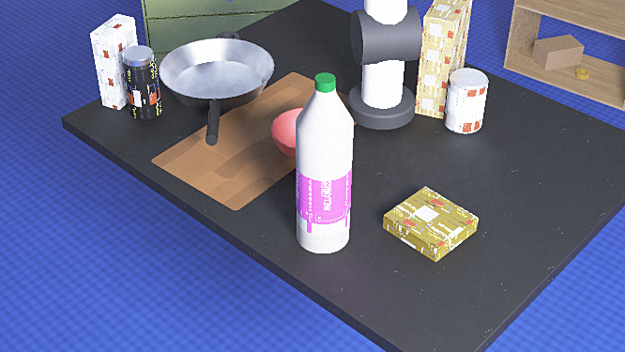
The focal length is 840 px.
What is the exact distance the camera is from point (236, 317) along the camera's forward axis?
2409 mm

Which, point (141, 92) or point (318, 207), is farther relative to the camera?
point (141, 92)

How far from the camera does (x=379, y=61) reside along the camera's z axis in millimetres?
1572

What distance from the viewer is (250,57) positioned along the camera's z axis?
5.970 feet

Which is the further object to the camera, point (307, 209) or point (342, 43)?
point (342, 43)

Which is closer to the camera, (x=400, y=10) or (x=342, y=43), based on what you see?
(x=400, y=10)

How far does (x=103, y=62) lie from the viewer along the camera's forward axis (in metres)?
1.63

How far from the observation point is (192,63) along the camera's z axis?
182.1 centimetres

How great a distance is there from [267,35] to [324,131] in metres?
0.77

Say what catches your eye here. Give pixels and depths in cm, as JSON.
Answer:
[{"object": "bottle", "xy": [324, 169], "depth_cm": 126.6}, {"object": "box", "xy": [430, 223], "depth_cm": 138.9}, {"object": "jar", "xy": [142, 83], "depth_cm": 160.6}, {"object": "can", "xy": [465, 100], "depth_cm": 158.5}]

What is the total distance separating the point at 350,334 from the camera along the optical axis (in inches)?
92.99

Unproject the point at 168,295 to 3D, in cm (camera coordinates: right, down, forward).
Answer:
(-42.4, 35.1, 247.5)

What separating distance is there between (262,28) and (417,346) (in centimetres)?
98.3

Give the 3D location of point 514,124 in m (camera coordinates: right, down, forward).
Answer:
(0.402, -0.103, 1.663)

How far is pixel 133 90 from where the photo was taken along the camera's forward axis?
1618mm

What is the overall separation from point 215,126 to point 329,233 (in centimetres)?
33.5

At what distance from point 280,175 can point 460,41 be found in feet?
1.48

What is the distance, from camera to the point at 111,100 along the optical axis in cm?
169.0
